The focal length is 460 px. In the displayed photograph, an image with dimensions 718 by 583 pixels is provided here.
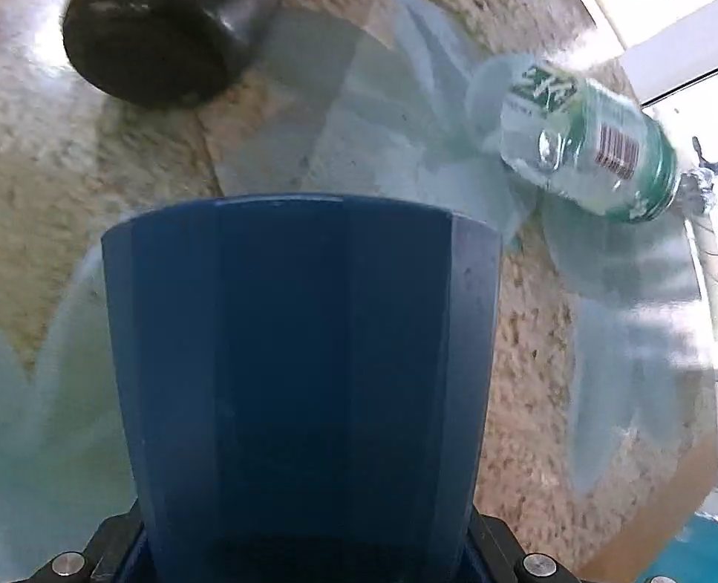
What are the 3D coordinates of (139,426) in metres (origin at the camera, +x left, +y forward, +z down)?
(0.033, 0.060, 0.019)

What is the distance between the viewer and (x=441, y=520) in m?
0.066

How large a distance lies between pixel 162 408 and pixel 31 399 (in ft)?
0.354

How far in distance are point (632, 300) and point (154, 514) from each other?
10.75 inches

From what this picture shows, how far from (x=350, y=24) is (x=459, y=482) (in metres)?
0.205

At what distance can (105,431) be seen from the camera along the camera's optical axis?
0.429 ft

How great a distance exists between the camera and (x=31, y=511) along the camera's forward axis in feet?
0.375

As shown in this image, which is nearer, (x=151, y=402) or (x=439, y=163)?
(x=151, y=402)

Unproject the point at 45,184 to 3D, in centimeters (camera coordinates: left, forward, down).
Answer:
(11.1, 13.5, -4.4)

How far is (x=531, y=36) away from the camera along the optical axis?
249 millimetres

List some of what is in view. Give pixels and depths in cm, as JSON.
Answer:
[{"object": "stone table", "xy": [9, 177], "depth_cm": 12.9}, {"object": "dark blue faceted cup", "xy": [302, 429], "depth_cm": 5.5}]

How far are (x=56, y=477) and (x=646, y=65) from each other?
2.569 ft

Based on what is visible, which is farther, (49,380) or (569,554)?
(569,554)

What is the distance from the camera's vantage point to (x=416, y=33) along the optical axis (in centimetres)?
20.9

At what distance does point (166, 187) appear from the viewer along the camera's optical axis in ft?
0.498

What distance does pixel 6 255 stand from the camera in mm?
126

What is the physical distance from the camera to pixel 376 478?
59 mm

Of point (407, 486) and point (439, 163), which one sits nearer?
point (407, 486)
